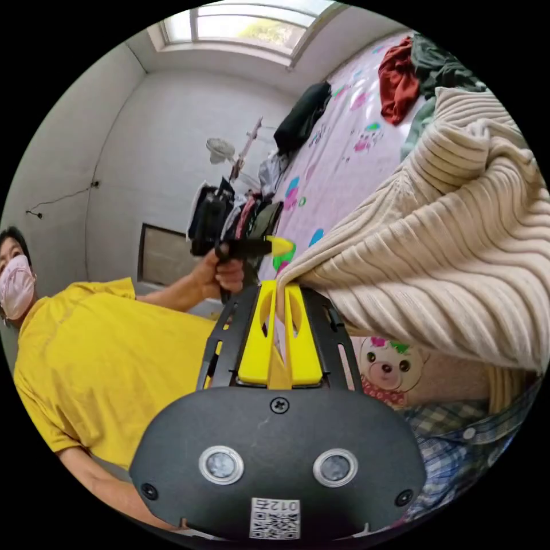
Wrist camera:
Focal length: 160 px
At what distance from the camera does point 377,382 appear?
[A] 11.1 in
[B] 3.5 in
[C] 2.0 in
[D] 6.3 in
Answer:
D
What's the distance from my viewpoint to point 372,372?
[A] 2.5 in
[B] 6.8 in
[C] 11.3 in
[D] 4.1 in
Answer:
B
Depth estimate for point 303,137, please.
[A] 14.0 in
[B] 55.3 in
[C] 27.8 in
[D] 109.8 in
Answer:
C
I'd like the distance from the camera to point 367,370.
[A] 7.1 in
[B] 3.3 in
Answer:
A
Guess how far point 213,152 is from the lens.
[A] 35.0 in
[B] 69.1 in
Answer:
A
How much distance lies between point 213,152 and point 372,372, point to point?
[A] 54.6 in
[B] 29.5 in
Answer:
A
